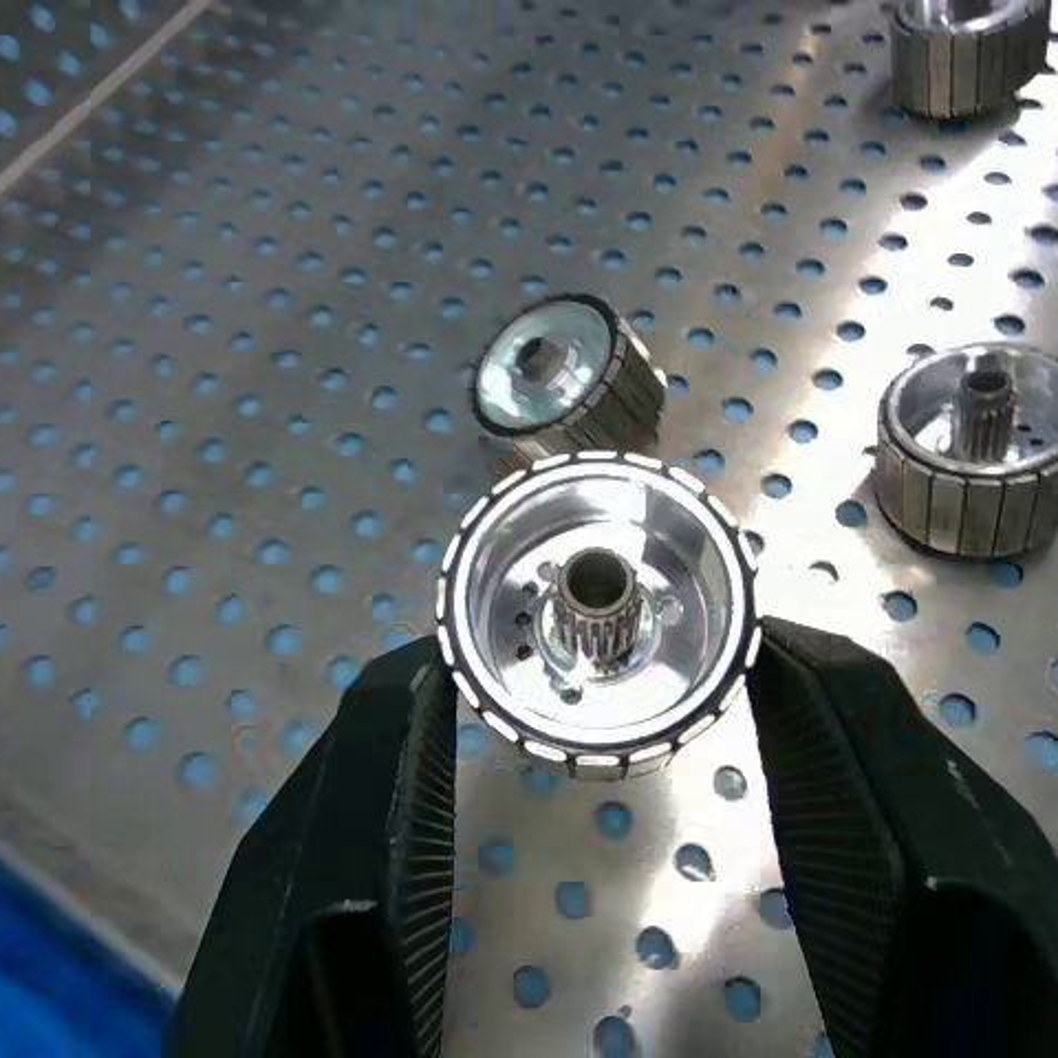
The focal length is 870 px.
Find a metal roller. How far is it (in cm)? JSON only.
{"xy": [962, 54], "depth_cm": 20.6}
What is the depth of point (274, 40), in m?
0.287
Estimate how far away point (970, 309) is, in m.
0.192
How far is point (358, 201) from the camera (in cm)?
24.1
